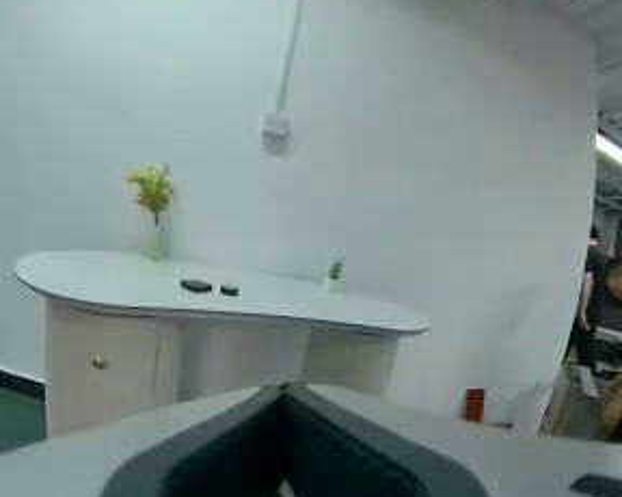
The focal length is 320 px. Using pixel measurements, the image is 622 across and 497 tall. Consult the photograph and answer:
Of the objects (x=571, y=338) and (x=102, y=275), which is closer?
(x=102, y=275)

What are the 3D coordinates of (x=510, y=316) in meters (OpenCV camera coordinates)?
(1.028, 0.354, 1.550)

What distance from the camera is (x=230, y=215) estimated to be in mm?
1197

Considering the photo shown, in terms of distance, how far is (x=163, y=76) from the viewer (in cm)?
108.0

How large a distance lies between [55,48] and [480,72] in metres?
1.911

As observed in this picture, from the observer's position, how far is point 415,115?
4.338ft

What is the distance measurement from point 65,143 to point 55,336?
80.3 cm

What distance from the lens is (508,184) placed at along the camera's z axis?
4.820ft

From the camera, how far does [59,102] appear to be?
3.269ft

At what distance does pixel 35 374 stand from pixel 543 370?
8.535 feet

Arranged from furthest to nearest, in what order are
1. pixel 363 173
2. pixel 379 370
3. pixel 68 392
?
pixel 363 173, pixel 379 370, pixel 68 392

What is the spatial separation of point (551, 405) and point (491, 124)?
1604 mm

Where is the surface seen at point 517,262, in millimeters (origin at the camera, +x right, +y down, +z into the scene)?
(1042, 77, 1526)

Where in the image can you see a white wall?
(16,68)

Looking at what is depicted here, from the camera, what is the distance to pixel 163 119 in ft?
3.612

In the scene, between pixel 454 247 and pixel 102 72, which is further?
pixel 454 247

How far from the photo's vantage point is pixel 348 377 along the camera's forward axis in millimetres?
922

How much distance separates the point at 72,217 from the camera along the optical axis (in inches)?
41.84
